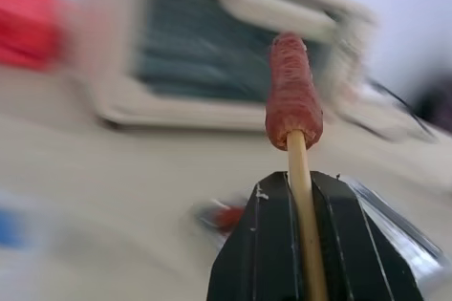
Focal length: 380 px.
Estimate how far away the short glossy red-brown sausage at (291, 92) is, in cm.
12.9
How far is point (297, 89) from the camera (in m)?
0.128
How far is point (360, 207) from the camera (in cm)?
7.7
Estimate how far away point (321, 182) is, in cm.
8.8
